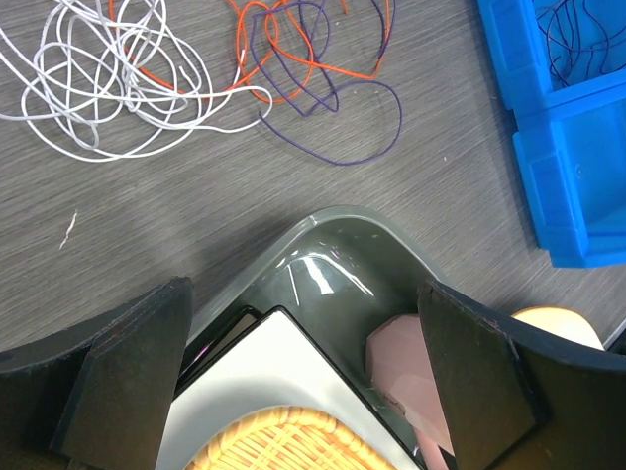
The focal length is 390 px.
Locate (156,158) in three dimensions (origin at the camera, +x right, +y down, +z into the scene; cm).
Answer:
(-10.5, -5.1, 26.0)

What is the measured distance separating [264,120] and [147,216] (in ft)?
0.349

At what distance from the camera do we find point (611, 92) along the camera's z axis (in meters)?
0.316

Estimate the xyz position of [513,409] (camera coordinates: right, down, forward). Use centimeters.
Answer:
(4.2, 3.6, 8.0)

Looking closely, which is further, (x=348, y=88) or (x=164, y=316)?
(x=348, y=88)

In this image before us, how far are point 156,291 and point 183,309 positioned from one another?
18 mm

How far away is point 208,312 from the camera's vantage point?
0.681ft

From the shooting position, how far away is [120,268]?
24.8cm

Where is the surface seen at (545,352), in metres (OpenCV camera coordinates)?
(0.046, 0.023, 0.075)

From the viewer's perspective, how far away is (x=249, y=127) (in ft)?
0.941

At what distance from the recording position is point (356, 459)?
0.751ft

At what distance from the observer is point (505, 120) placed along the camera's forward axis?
399 millimetres

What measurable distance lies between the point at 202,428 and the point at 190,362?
0.131 ft

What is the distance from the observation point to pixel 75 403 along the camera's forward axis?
0.242ft

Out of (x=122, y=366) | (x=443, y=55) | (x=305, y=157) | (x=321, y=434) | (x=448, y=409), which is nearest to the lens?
(x=122, y=366)

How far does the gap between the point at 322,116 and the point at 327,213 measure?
0.109 metres

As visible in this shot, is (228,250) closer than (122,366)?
No

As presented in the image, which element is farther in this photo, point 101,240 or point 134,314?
point 101,240

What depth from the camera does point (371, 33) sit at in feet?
1.098

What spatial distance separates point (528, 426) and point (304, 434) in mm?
172

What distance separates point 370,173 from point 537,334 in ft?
0.823

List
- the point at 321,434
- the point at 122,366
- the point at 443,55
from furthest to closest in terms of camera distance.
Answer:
the point at 443,55, the point at 321,434, the point at 122,366

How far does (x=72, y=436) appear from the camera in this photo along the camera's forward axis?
0.073 meters
